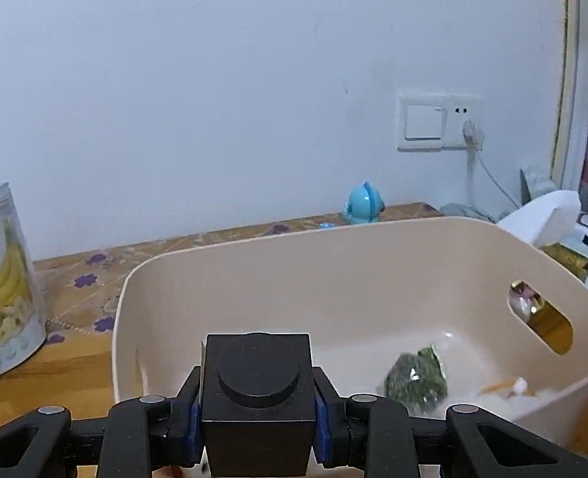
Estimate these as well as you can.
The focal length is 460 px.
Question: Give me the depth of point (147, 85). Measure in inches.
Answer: 21.0 in from the camera.

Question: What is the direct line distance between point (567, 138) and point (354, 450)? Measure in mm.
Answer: ~916 mm

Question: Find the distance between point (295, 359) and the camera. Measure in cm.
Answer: 12.0 cm.

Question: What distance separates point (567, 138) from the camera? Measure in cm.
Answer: It's roughly 79.9 cm from the lens.

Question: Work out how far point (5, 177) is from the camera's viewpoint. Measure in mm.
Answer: I'd say 506 mm.

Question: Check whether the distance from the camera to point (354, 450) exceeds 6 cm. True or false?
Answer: true

